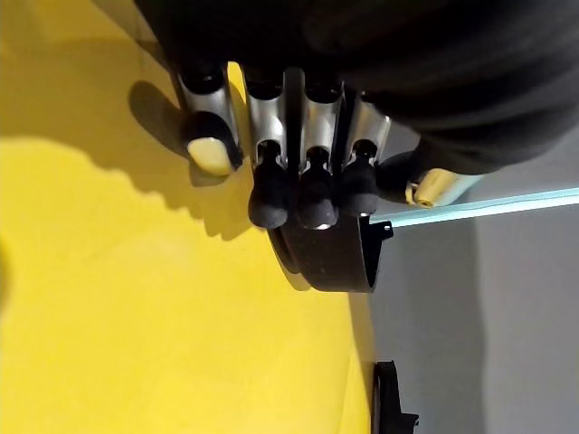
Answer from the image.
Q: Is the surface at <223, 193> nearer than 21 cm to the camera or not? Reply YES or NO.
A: YES.
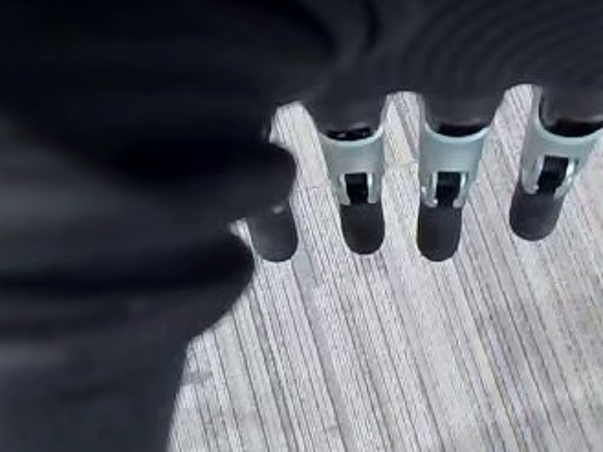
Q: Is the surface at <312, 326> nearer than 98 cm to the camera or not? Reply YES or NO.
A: YES.
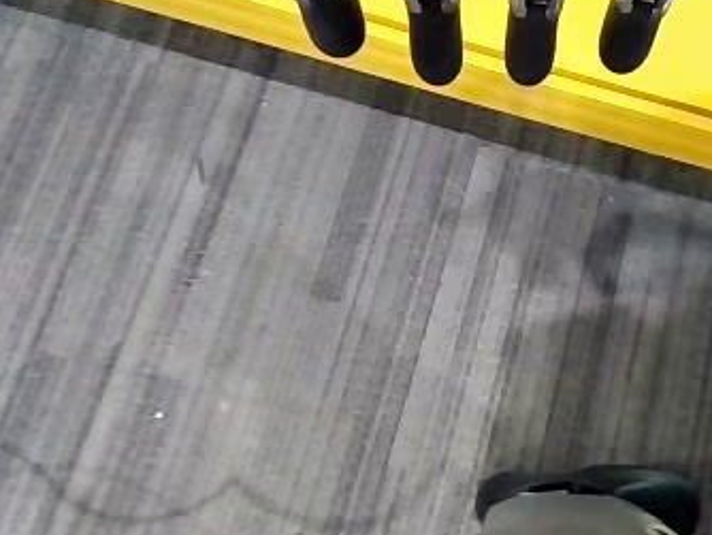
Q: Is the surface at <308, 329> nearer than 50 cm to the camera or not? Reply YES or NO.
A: NO.
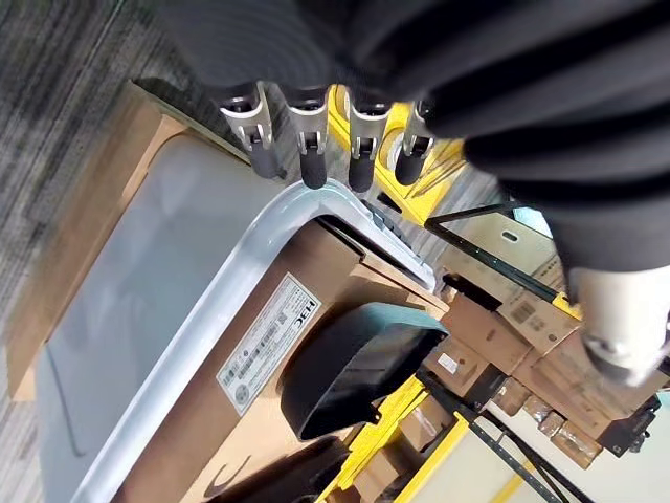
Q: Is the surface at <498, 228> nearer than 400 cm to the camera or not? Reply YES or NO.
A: YES.
